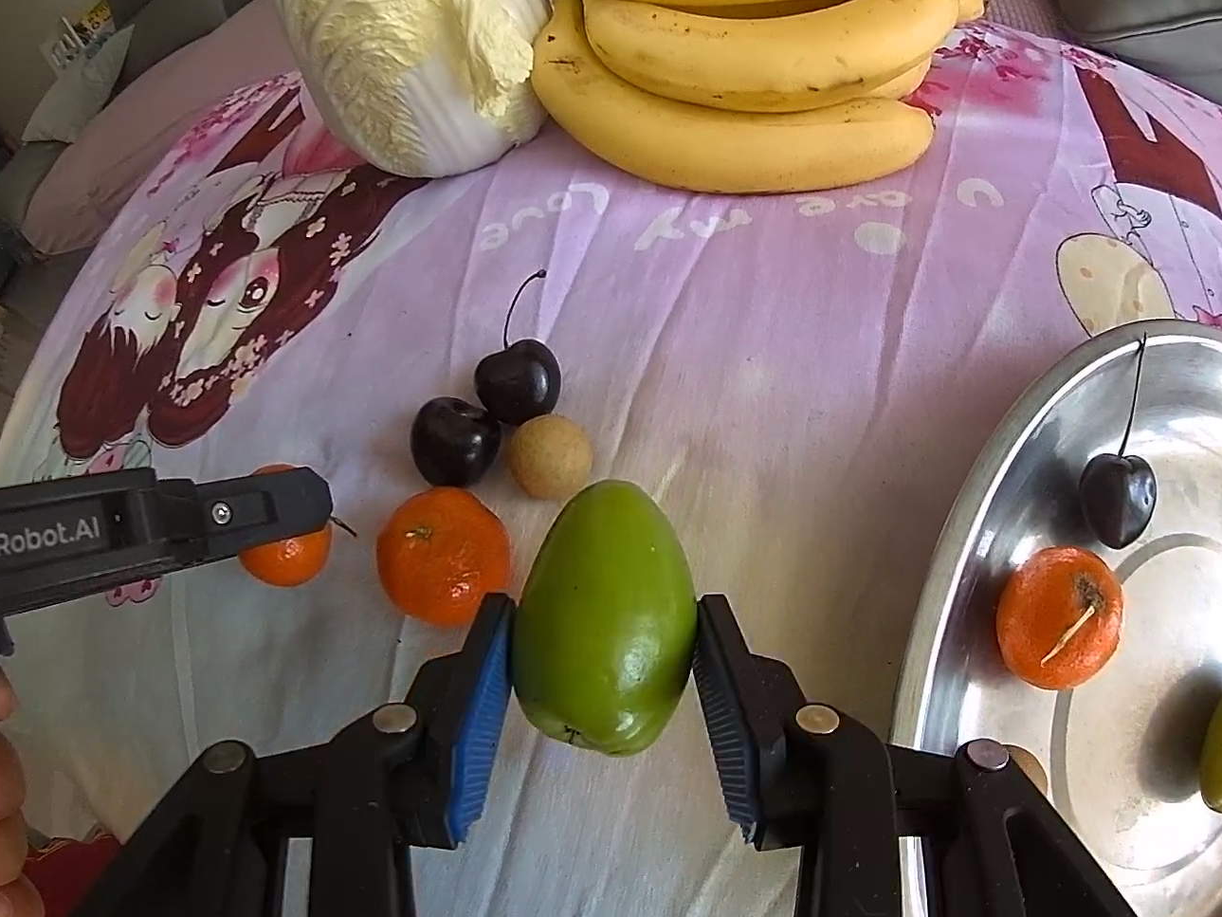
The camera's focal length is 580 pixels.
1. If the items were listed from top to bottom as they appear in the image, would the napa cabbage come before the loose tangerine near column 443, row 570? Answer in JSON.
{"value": "yes"}
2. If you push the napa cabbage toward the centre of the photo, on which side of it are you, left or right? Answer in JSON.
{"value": "left"}
